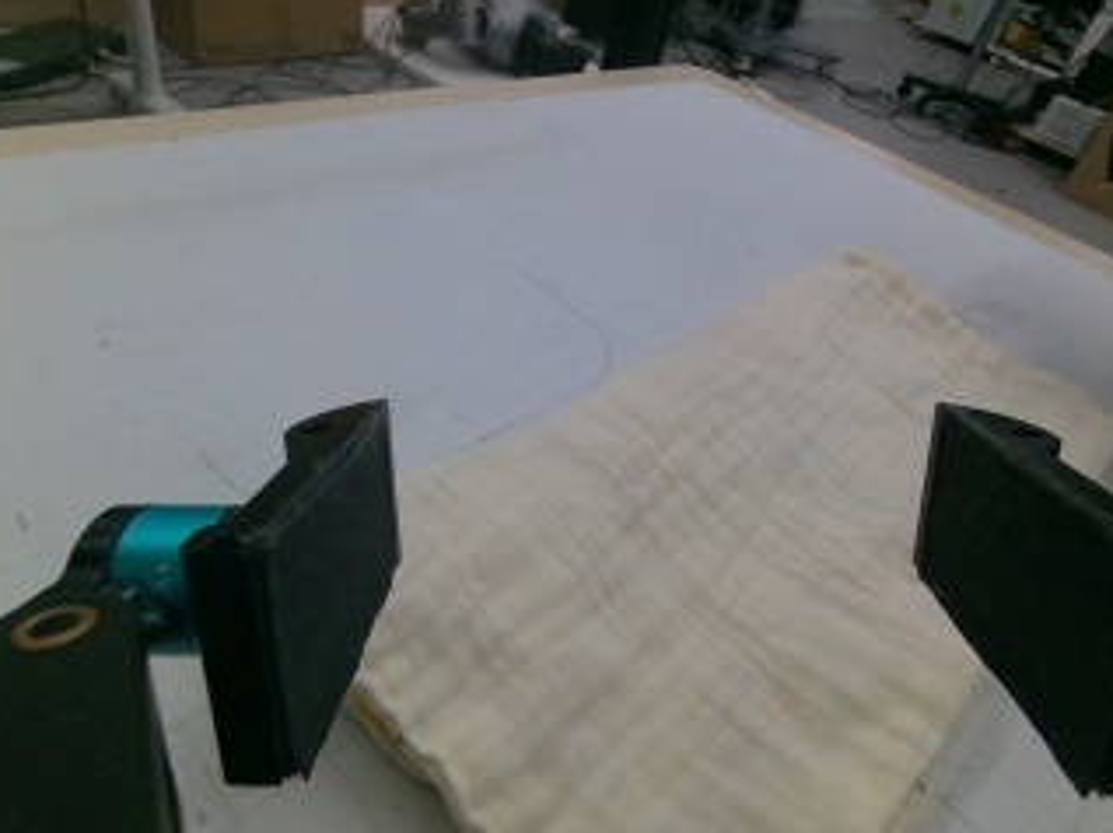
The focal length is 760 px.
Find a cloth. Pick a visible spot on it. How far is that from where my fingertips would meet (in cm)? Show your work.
Where the fingertips would meet: at (654, 455), depth ≈ 11.2 cm
Cloth: at (719, 572), depth ≈ 20.8 cm
Forward = object depth − fingertip depth = 20.8 − 11.2 = 9.6 cm
Right of the fingertips ≈ 2.7 cm
Down from the fingertips ≈ 3.8 cm
Total distance = √(forward² + right² + down²) = √(9.6² + 2.7² + 3.8²) = 10.7 cm
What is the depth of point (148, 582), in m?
0.073
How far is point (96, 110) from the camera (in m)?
1.708
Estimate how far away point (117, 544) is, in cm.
7.5
